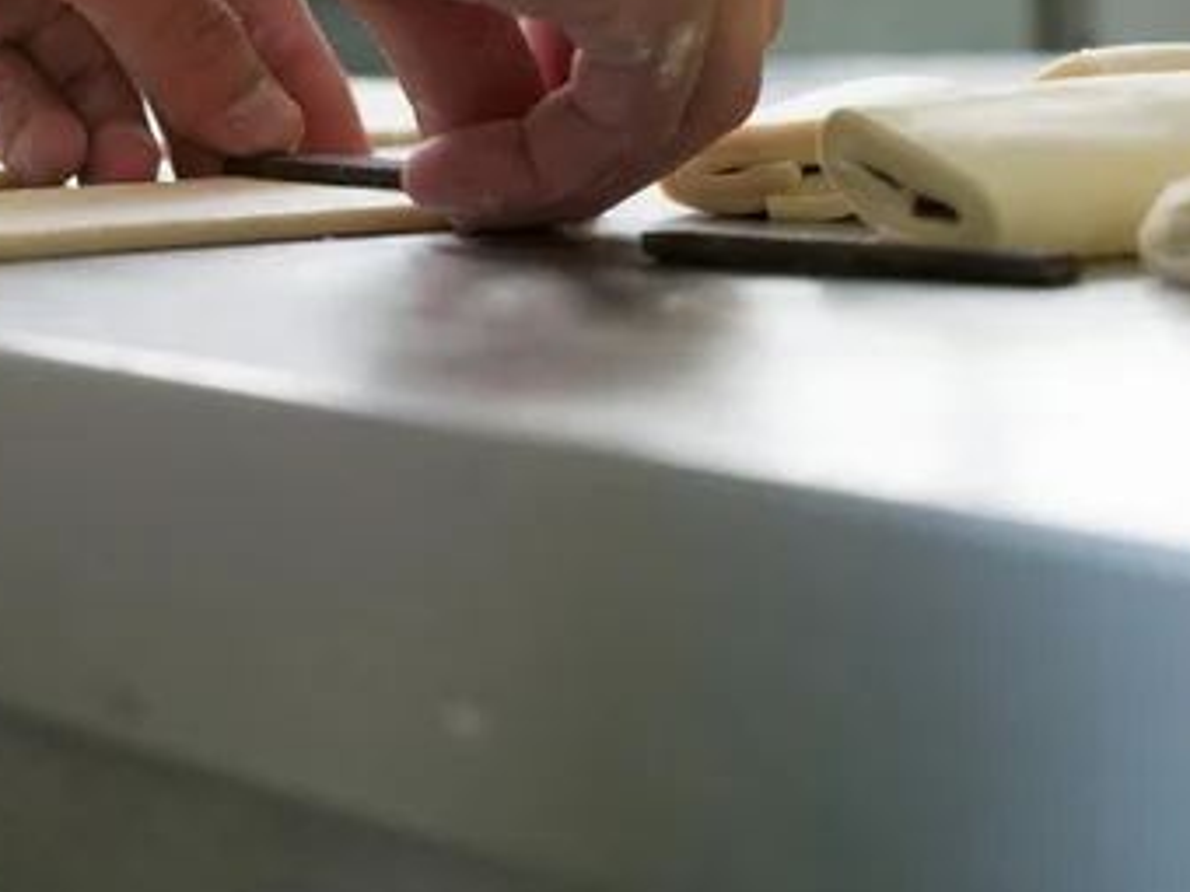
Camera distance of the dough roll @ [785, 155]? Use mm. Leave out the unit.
756

